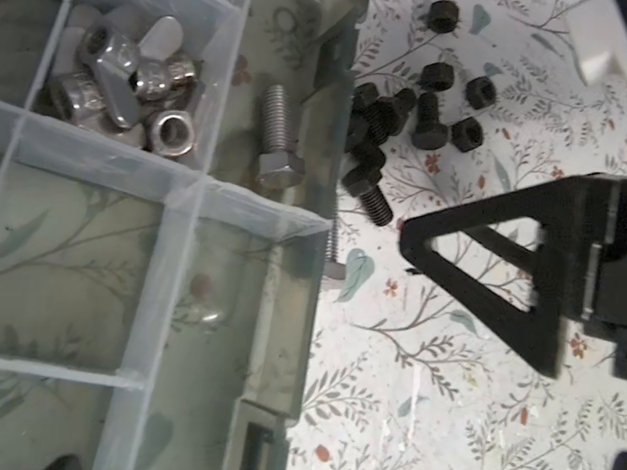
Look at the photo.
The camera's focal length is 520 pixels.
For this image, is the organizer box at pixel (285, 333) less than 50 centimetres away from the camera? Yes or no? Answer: yes
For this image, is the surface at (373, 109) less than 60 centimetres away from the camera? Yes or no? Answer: yes
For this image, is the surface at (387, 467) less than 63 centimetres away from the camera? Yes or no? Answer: yes
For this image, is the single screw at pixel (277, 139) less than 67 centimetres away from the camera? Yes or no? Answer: yes
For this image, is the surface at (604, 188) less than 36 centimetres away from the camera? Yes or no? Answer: yes
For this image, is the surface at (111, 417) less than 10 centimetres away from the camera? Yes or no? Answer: no
